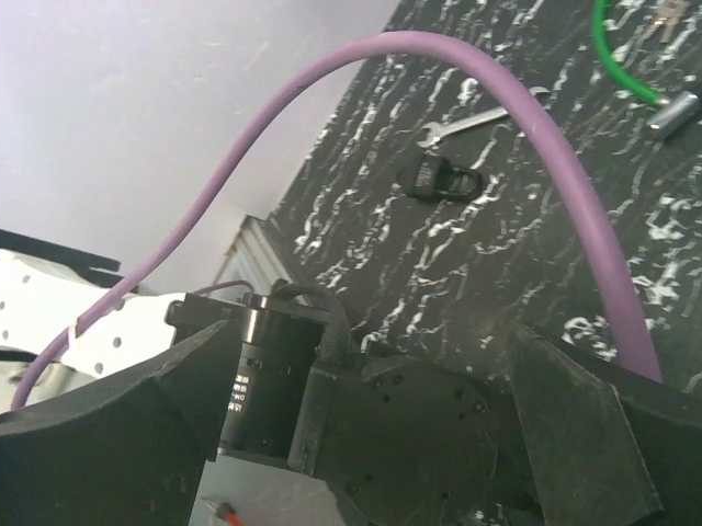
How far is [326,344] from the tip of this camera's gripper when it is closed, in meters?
0.08

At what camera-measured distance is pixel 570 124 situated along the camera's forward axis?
1.604 ft

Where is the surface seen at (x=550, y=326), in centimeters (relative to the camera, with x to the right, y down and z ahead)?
(19.4, 6.1, 45.0)

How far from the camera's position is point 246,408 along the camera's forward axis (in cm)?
21.2

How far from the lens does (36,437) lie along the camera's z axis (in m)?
0.06

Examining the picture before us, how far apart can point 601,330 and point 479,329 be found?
0.418 feet

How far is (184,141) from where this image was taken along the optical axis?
31.99 inches

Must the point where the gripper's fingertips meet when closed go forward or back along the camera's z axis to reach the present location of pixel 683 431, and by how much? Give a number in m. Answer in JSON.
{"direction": "back", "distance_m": 0.089}

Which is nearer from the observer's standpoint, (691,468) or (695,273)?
(691,468)

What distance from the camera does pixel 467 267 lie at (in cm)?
53.9

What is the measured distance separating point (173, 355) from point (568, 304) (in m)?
0.41

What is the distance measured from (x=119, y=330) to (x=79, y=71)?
0.59 meters

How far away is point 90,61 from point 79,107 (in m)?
0.07

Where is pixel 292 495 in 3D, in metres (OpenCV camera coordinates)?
(-0.080, 0.321, 0.654)

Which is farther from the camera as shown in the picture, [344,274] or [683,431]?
[344,274]

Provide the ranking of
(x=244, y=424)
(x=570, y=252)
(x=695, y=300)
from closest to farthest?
(x=244, y=424)
(x=695, y=300)
(x=570, y=252)

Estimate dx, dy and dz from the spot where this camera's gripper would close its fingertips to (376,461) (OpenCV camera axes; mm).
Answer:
(2, 47, 11)

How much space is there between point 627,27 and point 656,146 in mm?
143

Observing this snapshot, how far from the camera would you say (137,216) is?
85.0 centimetres

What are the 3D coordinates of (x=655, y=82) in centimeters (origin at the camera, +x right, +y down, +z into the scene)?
(29.0, -17.2, 43.5)

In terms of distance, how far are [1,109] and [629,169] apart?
2.601 ft

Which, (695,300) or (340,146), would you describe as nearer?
(695,300)

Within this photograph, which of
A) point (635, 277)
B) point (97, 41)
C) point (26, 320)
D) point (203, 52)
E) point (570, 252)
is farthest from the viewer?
point (203, 52)

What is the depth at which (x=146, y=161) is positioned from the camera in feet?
2.64

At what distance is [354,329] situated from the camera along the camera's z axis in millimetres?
651

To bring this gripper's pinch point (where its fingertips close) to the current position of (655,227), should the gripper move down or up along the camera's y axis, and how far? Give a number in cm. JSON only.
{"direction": "up", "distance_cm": 5.2}

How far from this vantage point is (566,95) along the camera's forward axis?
0.50 meters
